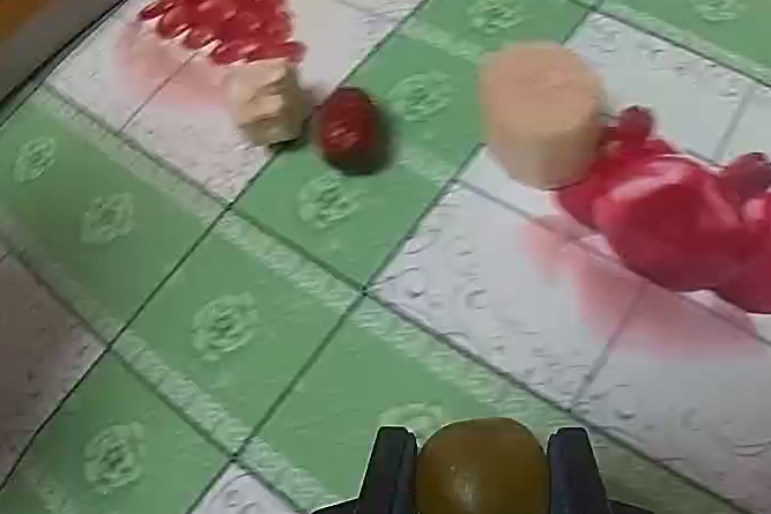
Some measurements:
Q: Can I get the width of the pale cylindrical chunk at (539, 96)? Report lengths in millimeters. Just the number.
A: 33
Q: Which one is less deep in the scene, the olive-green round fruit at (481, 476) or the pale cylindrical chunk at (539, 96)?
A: olive-green round fruit
